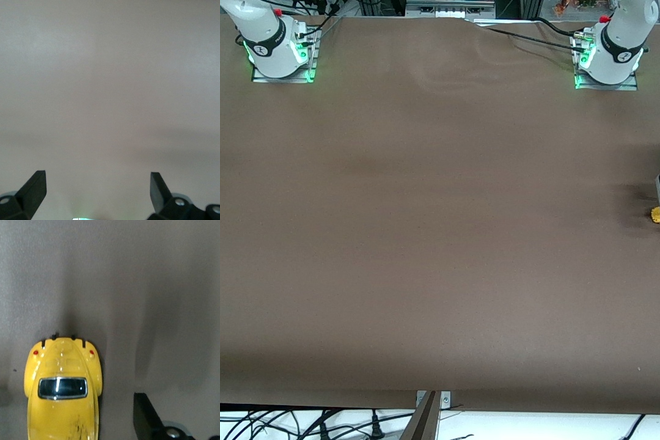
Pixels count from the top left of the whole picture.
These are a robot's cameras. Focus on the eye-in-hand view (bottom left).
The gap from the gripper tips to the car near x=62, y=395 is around 2 inches.
